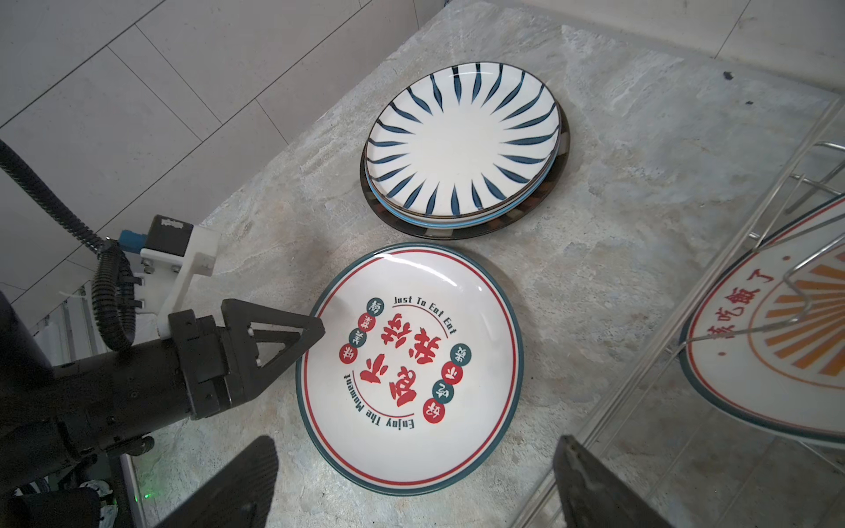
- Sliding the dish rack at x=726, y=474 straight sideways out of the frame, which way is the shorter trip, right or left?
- right
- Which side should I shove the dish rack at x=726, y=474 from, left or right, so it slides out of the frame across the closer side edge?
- left
